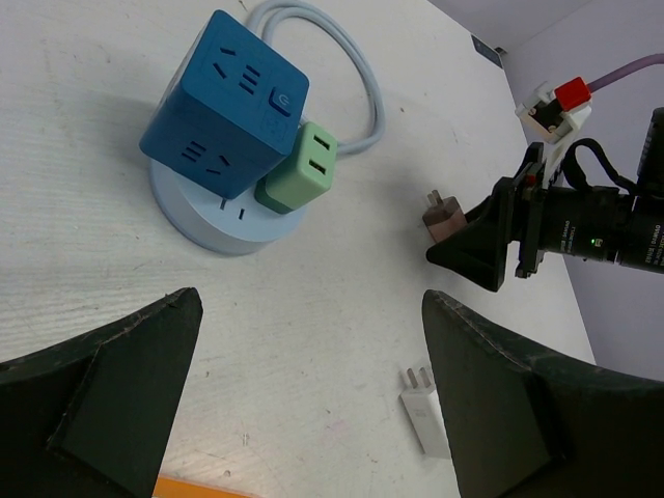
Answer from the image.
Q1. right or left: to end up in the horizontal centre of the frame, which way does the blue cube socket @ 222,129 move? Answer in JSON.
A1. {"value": "right"}

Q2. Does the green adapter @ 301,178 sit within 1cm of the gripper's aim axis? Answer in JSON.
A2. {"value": false}

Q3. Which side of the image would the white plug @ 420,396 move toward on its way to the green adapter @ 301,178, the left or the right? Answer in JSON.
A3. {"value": "left"}

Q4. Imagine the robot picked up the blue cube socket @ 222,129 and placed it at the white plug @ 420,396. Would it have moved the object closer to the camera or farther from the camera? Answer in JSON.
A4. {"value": "farther"}

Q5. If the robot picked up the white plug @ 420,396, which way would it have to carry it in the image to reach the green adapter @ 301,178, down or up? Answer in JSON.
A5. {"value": "up"}

